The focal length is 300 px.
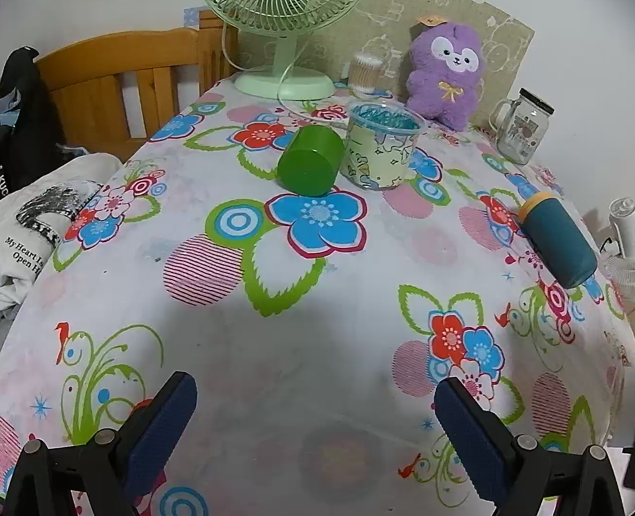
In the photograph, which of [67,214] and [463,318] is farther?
[67,214]

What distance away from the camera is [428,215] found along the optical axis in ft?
0.897

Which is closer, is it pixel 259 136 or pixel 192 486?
pixel 192 486

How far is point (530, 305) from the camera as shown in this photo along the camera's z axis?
0.734ft

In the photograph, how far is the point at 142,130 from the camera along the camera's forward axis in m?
0.617

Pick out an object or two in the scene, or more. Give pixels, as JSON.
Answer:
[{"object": "crumpled white cotton T-shirt", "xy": [21, 249]}, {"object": "black lid", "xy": [537, 101]}]

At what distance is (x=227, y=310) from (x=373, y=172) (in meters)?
0.177

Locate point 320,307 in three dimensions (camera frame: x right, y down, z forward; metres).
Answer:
(0.002, 0.032, 0.189)

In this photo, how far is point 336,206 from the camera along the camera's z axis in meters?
0.257

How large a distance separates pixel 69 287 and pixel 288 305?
0.555 ft

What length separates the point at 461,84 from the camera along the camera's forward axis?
1.346ft

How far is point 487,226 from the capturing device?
28.5cm

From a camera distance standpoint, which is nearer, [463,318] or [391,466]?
[391,466]

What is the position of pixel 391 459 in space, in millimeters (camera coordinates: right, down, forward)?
(42, 110, 132)

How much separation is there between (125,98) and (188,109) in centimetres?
39.5

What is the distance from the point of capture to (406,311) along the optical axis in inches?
7.78

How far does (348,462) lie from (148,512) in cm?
11.4

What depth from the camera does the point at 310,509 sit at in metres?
0.110
